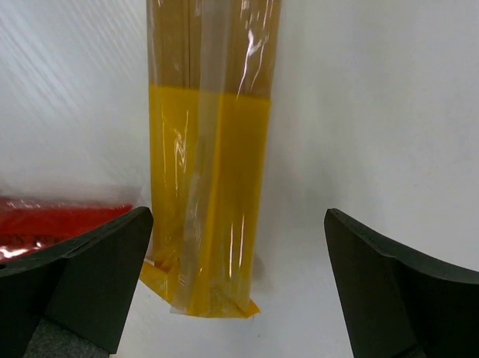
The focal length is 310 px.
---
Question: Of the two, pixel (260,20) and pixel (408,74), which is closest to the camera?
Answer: Pixel (260,20)

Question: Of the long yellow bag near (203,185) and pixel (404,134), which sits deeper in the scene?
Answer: Pixel (404,134)

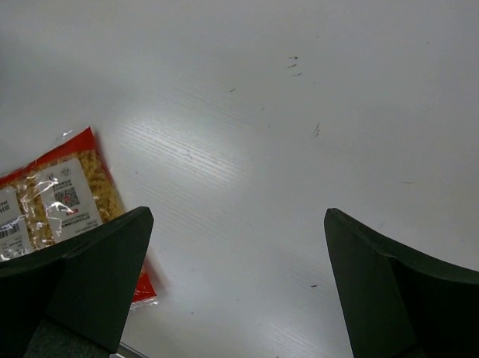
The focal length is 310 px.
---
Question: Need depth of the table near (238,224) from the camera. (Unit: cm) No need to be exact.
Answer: 37 centimetres

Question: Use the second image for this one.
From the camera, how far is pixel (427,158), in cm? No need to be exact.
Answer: 34 centimetres

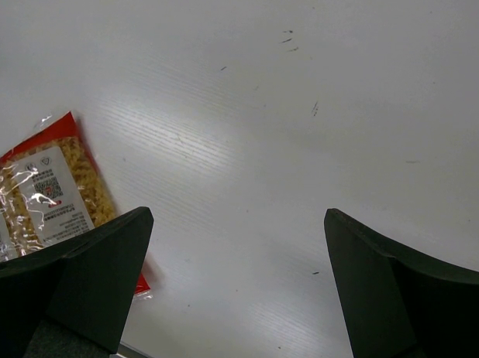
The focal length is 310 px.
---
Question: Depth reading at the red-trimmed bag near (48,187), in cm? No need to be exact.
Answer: 33 centimetres

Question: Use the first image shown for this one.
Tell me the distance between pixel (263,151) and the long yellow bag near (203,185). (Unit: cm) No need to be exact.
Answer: 4 centimetres

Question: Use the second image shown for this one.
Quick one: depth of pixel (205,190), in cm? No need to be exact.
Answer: 38 centimetres

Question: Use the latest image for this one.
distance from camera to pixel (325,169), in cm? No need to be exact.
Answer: 34 centimetres

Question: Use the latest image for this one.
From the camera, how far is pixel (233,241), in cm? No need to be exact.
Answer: 34 centimetres

